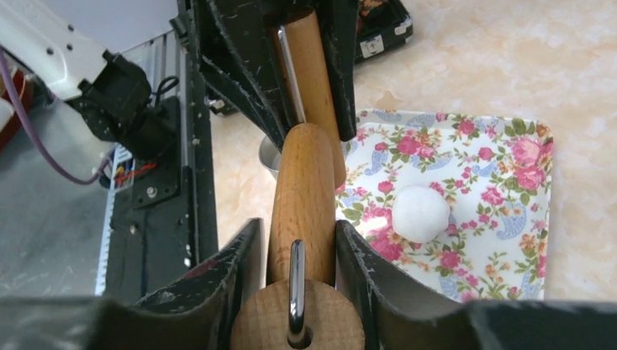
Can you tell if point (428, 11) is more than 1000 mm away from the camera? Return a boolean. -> False
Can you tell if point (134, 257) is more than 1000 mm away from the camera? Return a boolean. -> False
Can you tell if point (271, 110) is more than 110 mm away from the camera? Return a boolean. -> True
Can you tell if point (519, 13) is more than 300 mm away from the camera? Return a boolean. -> True
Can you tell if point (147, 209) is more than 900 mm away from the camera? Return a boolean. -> False
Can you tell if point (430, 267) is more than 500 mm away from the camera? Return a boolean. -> False
